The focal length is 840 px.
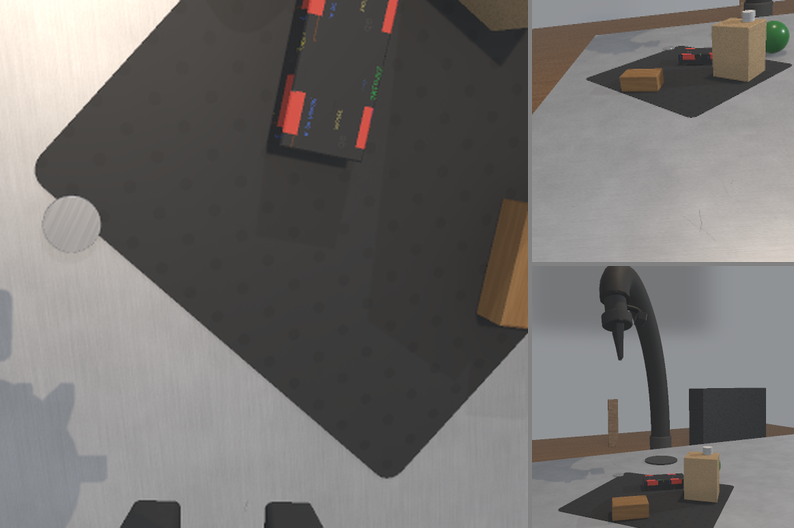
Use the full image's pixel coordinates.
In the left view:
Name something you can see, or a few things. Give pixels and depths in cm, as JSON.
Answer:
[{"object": "coin", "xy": [72, 224], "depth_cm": 38.2}, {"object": "box", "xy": [337, 45], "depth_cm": 37.7}]

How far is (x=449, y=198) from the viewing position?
1.417ft

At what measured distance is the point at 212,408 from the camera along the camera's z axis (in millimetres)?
422

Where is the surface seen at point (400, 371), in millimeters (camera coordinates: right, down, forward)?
(72, 57, 445)

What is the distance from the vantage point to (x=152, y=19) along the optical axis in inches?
14.79

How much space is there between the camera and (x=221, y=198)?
0.40 m

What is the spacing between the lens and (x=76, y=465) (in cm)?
40.9

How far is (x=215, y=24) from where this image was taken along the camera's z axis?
382 millimetres

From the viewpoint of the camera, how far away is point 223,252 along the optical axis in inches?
15.97

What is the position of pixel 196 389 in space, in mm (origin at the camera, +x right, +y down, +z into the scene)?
(-33, 63, 418)

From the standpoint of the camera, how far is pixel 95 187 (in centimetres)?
38.3
